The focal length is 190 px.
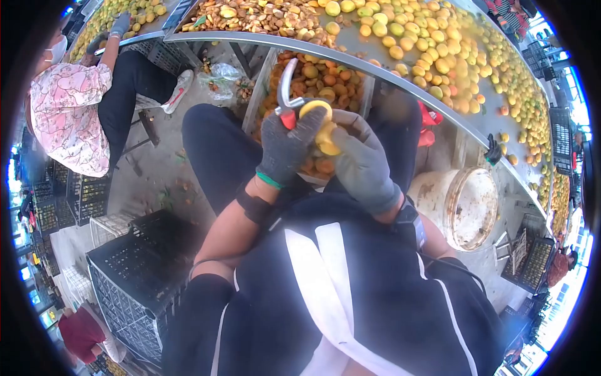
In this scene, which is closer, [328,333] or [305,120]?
[328,333]

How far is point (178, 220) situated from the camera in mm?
797

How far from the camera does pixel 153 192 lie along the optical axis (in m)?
0.764

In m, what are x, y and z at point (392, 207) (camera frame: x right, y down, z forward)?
(0.125, 0.027, 0.252)

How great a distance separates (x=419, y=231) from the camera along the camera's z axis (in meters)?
0.218

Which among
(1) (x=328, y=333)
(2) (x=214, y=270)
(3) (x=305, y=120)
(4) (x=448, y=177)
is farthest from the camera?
(4) (x=448, y=177)

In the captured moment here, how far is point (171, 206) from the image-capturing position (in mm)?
792

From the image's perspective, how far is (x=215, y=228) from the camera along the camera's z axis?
0.285 meters

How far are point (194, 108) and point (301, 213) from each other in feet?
1.037

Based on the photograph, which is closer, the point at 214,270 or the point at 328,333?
the point at 328,333

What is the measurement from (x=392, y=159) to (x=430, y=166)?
646 millimetres

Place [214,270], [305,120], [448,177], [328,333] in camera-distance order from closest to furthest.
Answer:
[328,333] < [305,120] < [214,270] < [448,177]

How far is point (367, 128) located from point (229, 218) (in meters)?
0.242

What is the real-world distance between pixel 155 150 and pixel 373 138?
3.234 ft

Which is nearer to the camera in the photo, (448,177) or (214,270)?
(214,270)

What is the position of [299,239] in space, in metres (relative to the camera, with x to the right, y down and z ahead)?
(-0.006, 0.061, 0.221)

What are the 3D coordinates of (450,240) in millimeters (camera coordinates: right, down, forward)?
(504, 179, 506)

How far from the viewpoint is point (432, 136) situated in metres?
0.664

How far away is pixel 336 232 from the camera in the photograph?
0.778 ft

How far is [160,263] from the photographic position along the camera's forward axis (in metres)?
0.498

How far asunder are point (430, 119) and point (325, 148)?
0.683 metres

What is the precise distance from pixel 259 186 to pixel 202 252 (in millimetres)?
150

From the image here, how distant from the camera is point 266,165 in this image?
0.263 metres
